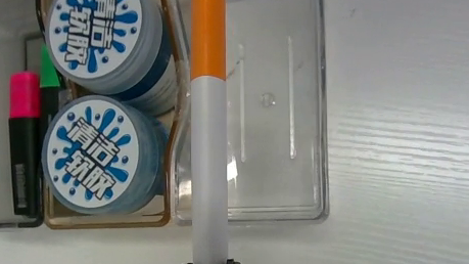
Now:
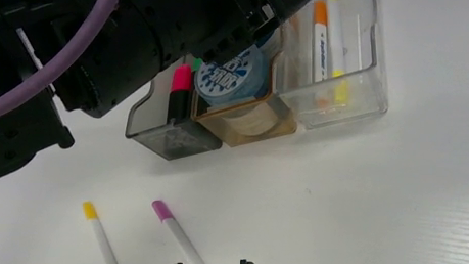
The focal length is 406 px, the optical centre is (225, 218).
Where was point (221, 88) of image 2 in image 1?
[88, 194]
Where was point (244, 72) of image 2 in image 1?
[124, 175]
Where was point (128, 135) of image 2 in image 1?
out of view
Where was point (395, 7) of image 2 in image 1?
[344, 38]
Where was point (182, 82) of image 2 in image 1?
[25, 104]
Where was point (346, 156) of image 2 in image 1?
out of view
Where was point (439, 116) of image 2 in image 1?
[394, 234]
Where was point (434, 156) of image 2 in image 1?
out of view
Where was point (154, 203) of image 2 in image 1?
out of view
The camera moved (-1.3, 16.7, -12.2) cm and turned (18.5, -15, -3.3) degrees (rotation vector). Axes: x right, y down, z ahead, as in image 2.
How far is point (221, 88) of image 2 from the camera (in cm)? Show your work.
In image 1: (88, 194)
Lens distortion: small
Corrected for the turn = (88, 194) rotated by (-18.5, 15, 3.3) degrees = (195, 321)
Disparity in y = 321 − 88 = 233 px
Pixels from centre = 321 − 218 = 103 px
Depth = (focal length × move down − pixels from centre × move ahead) ÷ disparity = (406 × 16.7 − 103 × (-12.2)) ÷ 233 = (6780.2 − (-1256.6)) ÷ 233 = 8036.8 ÷ 233 = 34.5 cm
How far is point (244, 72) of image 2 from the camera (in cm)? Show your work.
In image 1: (124, 175)
Lens distortion: small
Corrected for the turn = (124, 175) rotated by (-18.5, 15, 3.3) degrees = (231, 305)
Disparity in y = 305 − 72 = 233 px
Pixels from centre = 305 − 218 = 87 px
Depth = (focal length × move down − pixels from centre × move ahead) ÷ disparity = (406 × 16.7 − 87 × (-12.2)) ÷ 233 = (6780.2 − (-1061.4)) ÷ 233 = 7841.6 ÷ 233 = 33.7 cm
